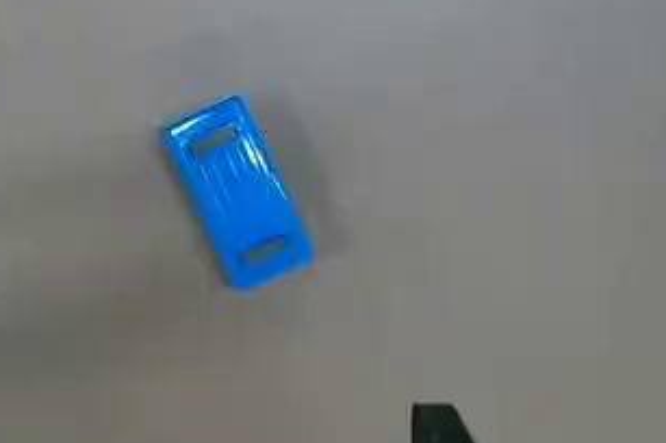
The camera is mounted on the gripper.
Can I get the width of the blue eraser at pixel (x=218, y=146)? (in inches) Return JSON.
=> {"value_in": 2.0}
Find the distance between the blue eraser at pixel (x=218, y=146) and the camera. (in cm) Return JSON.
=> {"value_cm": 48.9}
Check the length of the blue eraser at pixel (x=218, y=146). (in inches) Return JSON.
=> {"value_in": 4.2}
